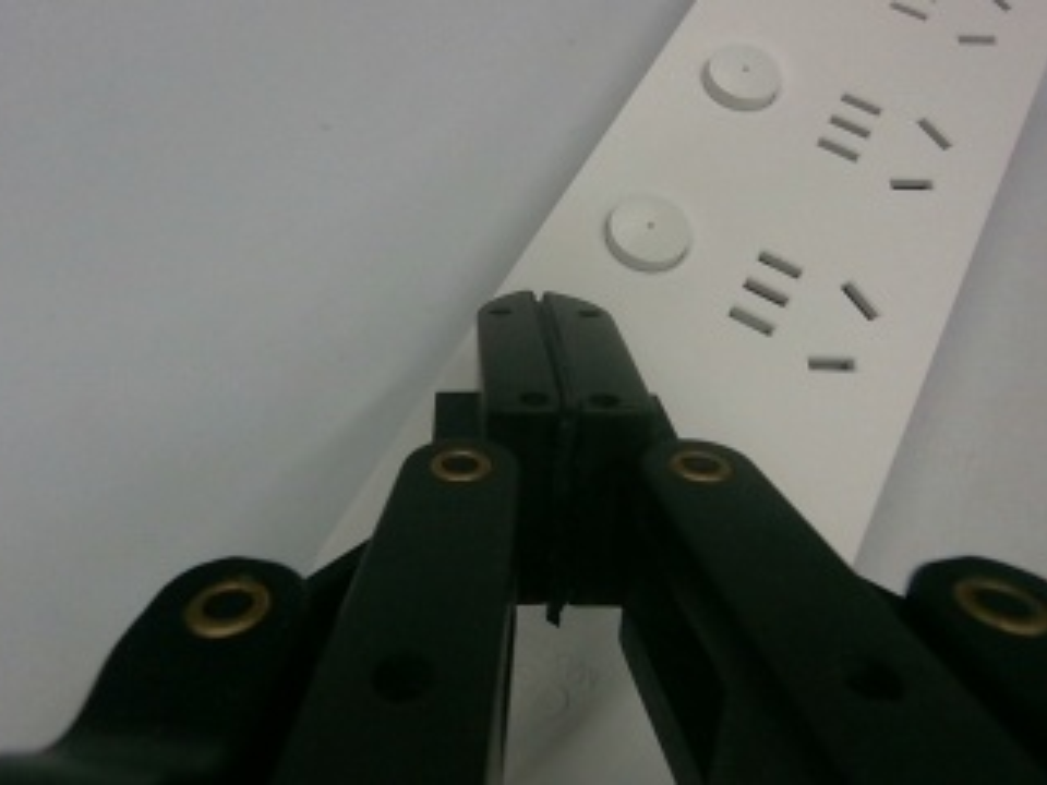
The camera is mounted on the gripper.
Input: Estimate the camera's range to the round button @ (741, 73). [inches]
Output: 5.4 inches
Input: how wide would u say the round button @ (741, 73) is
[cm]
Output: 1.5 centimeters
